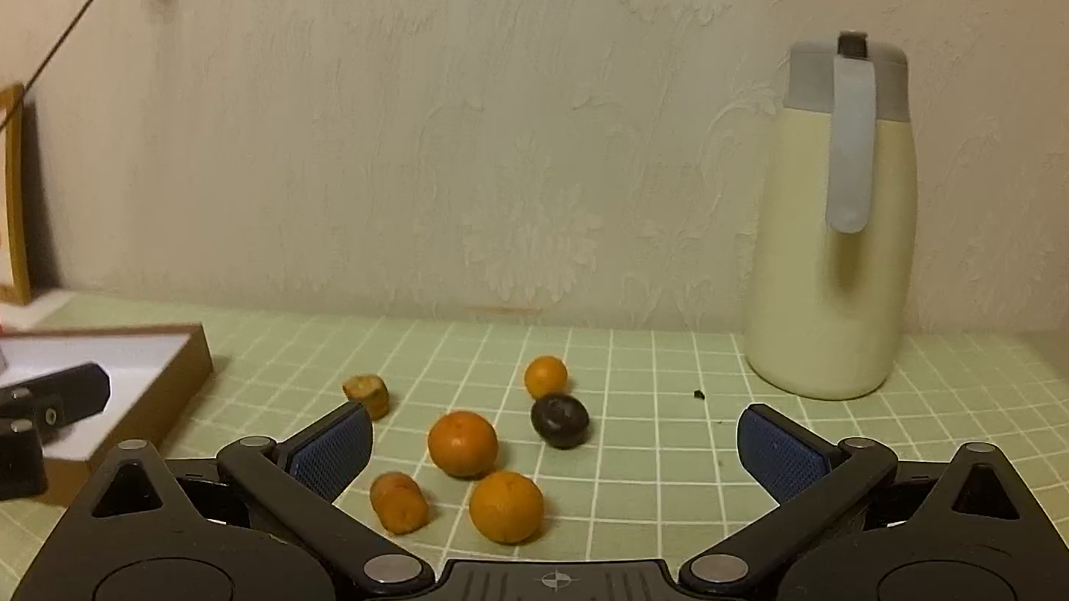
Prompt: A curtain drawn sideways across the camera's view hides the cream jug sooner than the small orange fruit at <505, 503>. Was it drawn from the right or left?
Response: Right

Prompt: After turning the printed photo 180 degrees, which side of the cream jug is the dark fruit at <558, 416> on, right or left?
Response: Right

Prompt: If both were equally far from the lens, would the cream jug block less of the view behind it than the small orange fruit at <505, 503>?
Response: No

Prompt: In a camera coordinate system whose z axis points into the scene, would the small orange fruit at <505, 503> sit at a lower z than the smaller orange at <546, 376>?
Response: Yes

Prompt: If the left arm grips the cream jug across its width and the right arm grips the small orange fruit at <505, 503> the same way, which arm's gripper is open narrower, left arm or right arm?
Response: Right arm

